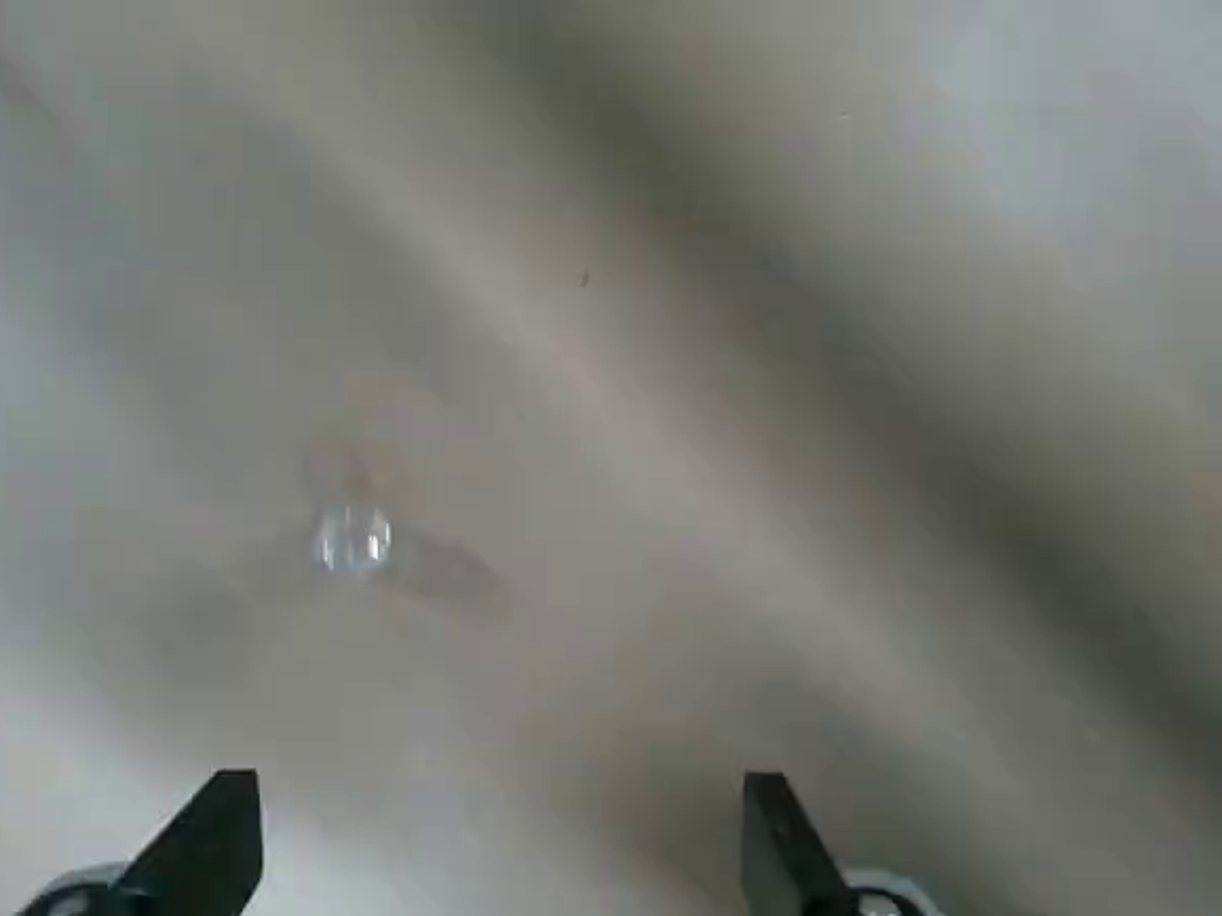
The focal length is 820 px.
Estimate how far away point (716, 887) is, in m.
0.41
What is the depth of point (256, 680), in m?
0.35
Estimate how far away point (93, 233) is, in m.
0.34
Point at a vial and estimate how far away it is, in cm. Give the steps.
Location: (351, 543)
Edges: (313, 540), (391, 540)
Size in pixels = 391 - 313 = 78 px
Real size ~ 3.4 cm
Depth = focal length * real size / size in pixels = 820 * 3.4 / 78 = 35.7 cm
